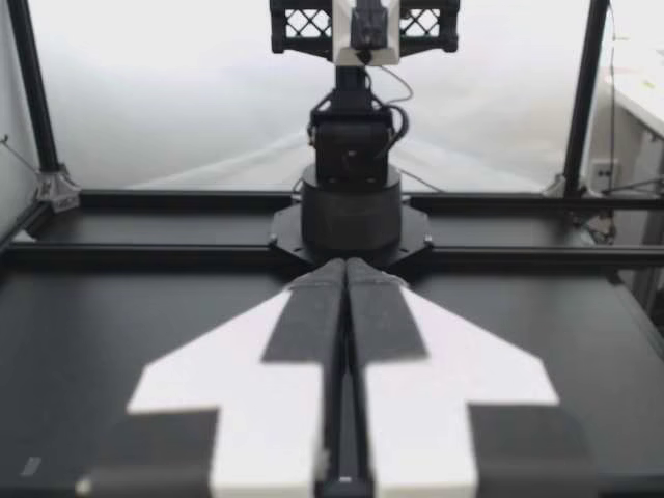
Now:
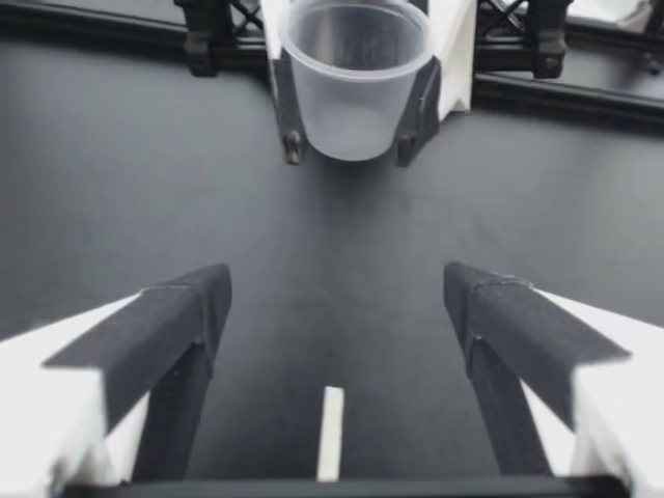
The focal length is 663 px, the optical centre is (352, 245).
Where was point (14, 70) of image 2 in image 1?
[105, 294]
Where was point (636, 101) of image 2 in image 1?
[557, 250]
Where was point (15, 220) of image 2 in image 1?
[123, 395]
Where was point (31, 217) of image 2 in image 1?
[133, 392]
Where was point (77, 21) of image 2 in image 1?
[144, 253]
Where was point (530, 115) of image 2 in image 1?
[479, 273]
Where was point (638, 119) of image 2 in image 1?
[562, 264]
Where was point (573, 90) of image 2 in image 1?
[508, 250]
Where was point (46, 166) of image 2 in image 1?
[137, 357]
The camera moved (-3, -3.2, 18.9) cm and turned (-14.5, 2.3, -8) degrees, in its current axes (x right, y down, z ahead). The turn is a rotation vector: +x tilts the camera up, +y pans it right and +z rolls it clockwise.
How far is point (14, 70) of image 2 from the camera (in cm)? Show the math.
Same point in image 1: (105, 294)
Lens distortion: small
Corrected for the turn = (105, 294) rotated by (14.5, -2.3, 8) degrees = (76, 86)
Disparity in x = 76 - 14 = 62 px
Pixels from centre = 76 - 352 = -276 px
Depth = (focal length * move right - pixels from centre * move ahead) / disparity = (663 * (-3) - (-276) * 18.9) / 62 = (-1989 - (-5216.4)) / 62 = 3227.4 / 62 = 52.1 cm
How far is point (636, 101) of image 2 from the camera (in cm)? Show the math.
Same point in image 1: (557, 250)
Lens distortion: small
Corrected for the turn = (557, 250) rotated by (14.5, -2.3, 8) degrees = (542, 108)
Disparity in x = 542 - 636 = -94 px
Pixels from centre = 542 - 352 = 190 px
Depth = (focal length * move right - pixels from centre * move ahead) / disparity = (663 * (-3) - 190 * 18.9) / (-94) = (-1989 - 3591) / (-94) = -5580 / (-94) = 59.4 cm
